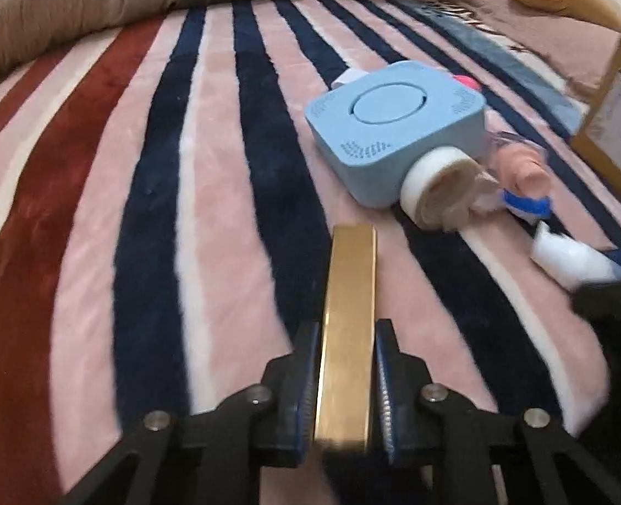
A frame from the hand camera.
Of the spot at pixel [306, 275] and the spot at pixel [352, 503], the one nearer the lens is the spot at pixel [352, 503].
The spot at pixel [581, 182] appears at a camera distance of 188 millimeters.
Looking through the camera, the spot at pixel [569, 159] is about 205 millimeters away.
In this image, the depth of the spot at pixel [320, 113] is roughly 169 millimeters.
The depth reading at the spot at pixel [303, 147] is 188 millimeters.
